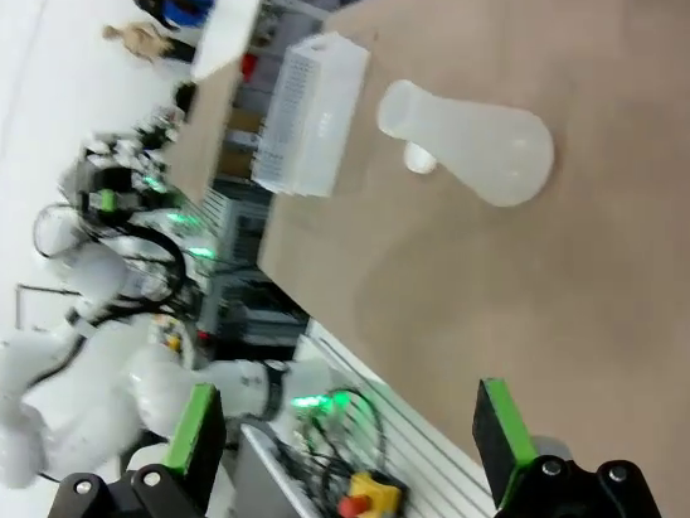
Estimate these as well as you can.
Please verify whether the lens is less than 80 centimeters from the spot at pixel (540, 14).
yes
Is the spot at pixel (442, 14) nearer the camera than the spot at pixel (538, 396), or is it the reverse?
the spot at pixel (538, 396)
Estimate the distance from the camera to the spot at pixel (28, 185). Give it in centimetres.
roughly 324.3 centimeters
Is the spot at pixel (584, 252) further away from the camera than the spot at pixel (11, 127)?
no
